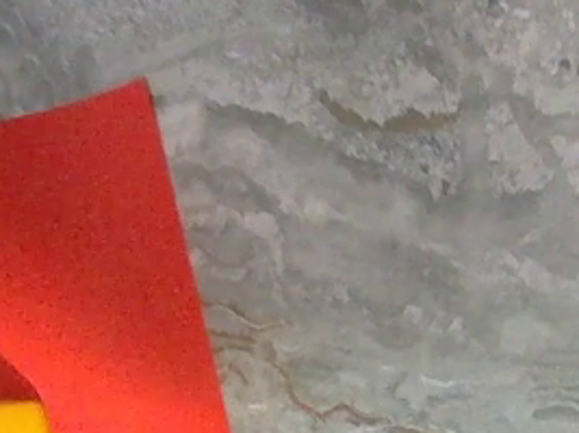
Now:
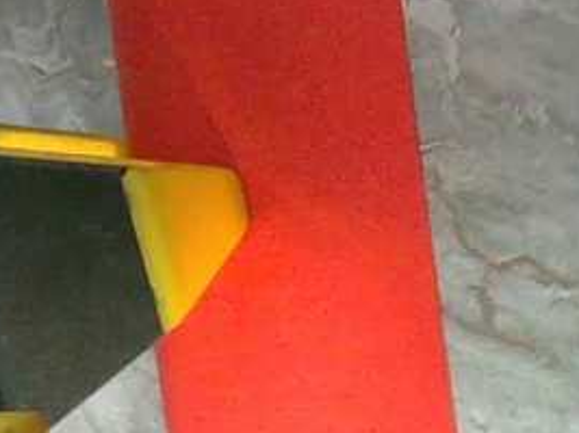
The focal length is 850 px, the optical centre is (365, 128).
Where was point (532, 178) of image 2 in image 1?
[341, 343]
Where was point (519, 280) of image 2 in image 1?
[338, 424]
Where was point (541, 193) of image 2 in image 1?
[348, 354]
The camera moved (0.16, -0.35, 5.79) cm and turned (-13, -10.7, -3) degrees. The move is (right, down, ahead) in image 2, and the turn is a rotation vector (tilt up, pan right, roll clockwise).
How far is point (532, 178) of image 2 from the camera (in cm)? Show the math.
Same point in image 1: (341, 343)
Lens distortion: small
Without the rotation = (341, 343) rotated by (13, 10.7, 3) degrees = (494, 149)
Shift in x = 494 - 532 = -38 px
Pixels from centre = 494 - 365 = 129 px
Depth = (focal length * move right - pixels from centre * move ahead) / shift = (850 * 0.16 - 129 * 5.79) / (-38) = (136 - 746.91) / (-38) = -610.91 / (-38) = 16.1 cm
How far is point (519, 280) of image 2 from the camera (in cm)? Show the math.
Same point in image 1: (338, 424)
Lens distortion: small
Without the rotation = (338, 424) rotated by (13, 10.7, 3) degrees = (486, 224)
Shift in y = 224 - 280 = -56 px
Pixels from centre = 224 - 128 = 96 px
Depth = (focal length * move down - pixels from centre * move ahead) / shift = (850 * (-0.35) - 96 * 5.79) / (-56) = (-297.5 - 555.84) / (-56) = -853.34 / (-56) = 15.2 cm
